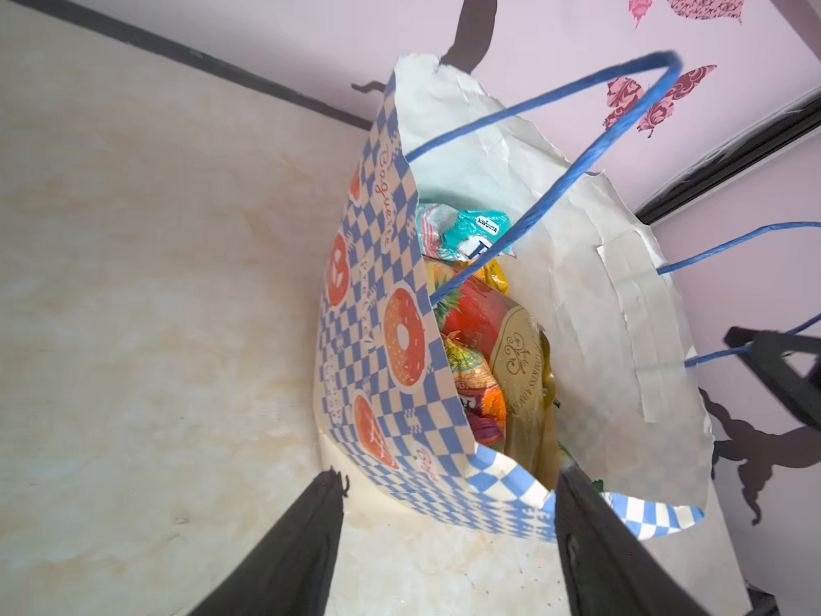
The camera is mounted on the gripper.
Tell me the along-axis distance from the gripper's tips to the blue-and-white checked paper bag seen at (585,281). 248 millimeters
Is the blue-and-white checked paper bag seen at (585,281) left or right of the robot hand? right
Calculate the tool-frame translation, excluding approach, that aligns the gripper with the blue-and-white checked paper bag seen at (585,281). right 141 millimeters, down 54 millimeters
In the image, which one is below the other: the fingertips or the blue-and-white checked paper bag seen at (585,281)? the fingertips
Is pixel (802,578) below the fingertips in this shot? yes
